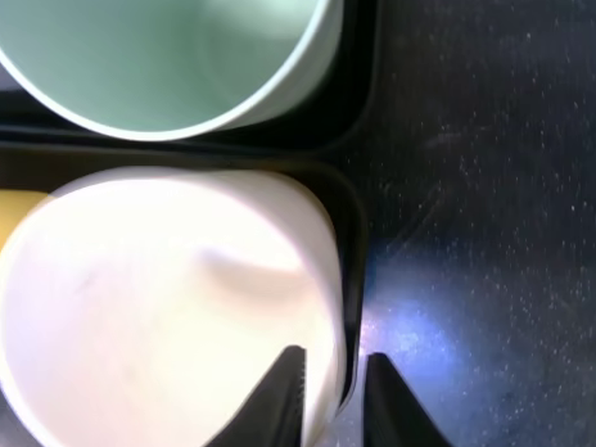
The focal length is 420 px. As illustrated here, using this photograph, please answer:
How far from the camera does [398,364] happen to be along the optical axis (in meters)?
0.166

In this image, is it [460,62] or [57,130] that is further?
[57,130]

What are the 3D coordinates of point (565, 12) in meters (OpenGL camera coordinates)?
(0.091, 0.072, -0.135)

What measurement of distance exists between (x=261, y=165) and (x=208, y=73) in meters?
0.038

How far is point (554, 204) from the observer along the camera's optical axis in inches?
5.76

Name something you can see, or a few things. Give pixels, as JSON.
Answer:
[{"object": "cream plastic cup", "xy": [144, 299]}]

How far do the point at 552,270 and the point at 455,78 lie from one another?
0.080 m

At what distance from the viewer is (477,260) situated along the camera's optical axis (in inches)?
6.07

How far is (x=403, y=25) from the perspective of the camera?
145 mm

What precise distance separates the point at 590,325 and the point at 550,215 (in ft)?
0.152

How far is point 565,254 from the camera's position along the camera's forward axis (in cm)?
14.8

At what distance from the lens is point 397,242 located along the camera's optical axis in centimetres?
15.8

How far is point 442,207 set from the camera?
15.3cm

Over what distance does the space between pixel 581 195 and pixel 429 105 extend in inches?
2.53

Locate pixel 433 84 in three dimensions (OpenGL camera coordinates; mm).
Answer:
(48, 50, -146)

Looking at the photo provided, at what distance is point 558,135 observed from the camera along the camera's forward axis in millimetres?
142

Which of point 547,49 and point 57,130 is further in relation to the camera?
point 57,130
